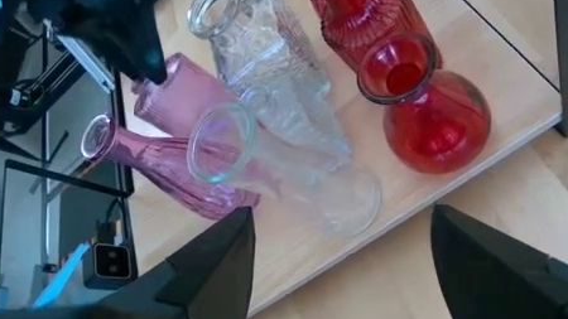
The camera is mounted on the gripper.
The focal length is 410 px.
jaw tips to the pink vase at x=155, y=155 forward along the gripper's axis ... 7.6 inches.
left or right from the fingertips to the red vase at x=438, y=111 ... Right.
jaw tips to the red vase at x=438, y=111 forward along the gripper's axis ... 5.5 inches.
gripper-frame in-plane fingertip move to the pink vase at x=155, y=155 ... 4.8 inches to the left; 2.1 inches down.
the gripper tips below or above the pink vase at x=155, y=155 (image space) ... Below.
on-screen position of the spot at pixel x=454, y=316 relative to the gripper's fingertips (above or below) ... Below.
